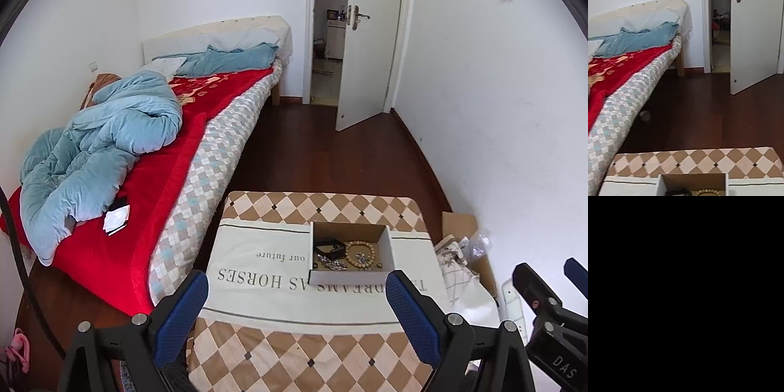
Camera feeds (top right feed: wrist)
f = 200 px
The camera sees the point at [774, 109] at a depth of 64 inches.
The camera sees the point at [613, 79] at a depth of 51 inches.
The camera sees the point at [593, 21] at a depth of 88 inches.
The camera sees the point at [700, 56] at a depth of 93 inches.
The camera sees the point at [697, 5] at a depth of 81 inches.
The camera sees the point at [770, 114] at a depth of 61 inches.
